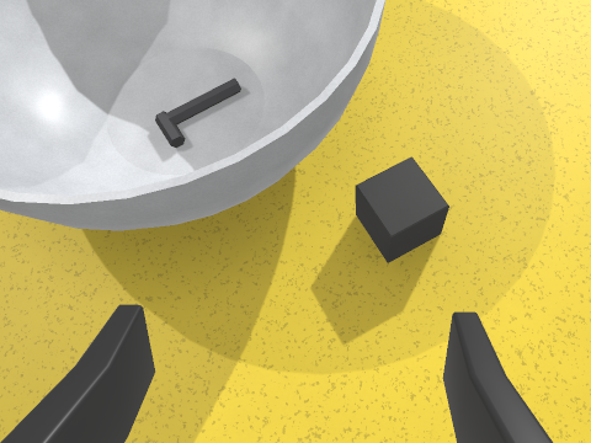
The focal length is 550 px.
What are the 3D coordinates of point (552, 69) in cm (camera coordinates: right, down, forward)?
(13.4, -7.9, 27.7)

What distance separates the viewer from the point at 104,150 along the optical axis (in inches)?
10.87

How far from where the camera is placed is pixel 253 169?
0.179 meters

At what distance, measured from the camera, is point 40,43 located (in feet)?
0.930

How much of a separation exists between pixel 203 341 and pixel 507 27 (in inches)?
8.96

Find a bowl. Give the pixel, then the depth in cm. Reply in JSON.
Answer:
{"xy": [110, 87], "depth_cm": 29.5}

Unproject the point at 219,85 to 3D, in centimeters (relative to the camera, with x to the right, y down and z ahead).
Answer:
(-3.9, -7.1, 28.9)

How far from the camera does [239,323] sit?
9.27 inches

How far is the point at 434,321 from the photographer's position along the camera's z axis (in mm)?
226

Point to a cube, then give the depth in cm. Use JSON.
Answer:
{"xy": [400, 209], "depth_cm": 22.0}

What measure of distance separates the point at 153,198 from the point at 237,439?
10.3 cm

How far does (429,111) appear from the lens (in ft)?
0.898

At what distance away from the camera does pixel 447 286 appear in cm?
23.2

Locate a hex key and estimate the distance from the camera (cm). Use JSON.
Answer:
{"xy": [192, 110], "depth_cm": 27.7}

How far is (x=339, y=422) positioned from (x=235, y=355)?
5.0 cm

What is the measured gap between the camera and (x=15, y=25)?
0.906 feet

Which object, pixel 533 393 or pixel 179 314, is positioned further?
pixel 179 314

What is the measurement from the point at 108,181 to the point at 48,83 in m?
0.064

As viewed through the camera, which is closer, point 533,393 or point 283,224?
point 533,393
